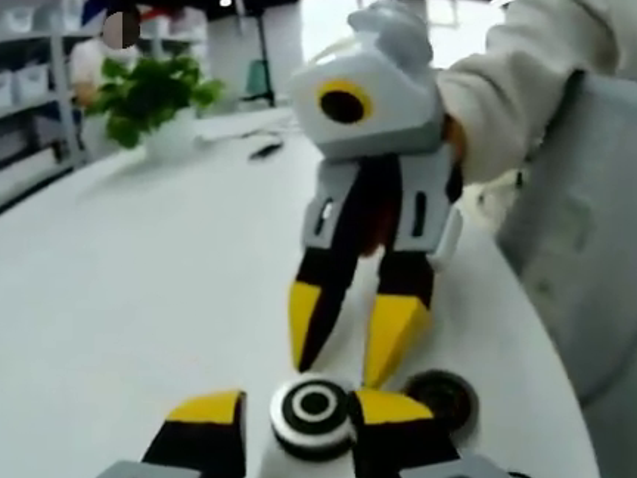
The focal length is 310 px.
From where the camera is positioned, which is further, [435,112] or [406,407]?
[435,112]

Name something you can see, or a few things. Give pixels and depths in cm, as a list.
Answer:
- wheel (313, 415): 12.2 cm

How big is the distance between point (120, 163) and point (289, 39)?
4.591m

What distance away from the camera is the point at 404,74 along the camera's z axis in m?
0.134

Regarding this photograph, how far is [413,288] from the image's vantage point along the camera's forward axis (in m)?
0.139

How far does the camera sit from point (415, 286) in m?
0.139

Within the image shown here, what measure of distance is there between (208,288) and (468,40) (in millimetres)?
5605

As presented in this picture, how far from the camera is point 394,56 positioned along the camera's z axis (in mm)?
134

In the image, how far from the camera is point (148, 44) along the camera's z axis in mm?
2657

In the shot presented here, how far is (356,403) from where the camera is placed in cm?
9.9

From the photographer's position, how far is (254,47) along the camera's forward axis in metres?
4.174

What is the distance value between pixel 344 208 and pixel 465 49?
18.079ft

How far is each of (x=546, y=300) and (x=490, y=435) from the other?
144 mm

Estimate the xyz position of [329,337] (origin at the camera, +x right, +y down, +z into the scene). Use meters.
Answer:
(0.008, 0.061, 0.190)

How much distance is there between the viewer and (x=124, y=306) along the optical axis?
0.735 ft

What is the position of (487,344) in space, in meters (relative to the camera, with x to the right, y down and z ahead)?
(0.108, 0.065, 0.170)

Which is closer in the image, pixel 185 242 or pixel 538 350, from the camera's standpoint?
pixel 538 350

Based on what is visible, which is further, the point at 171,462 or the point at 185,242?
the point at 185,242
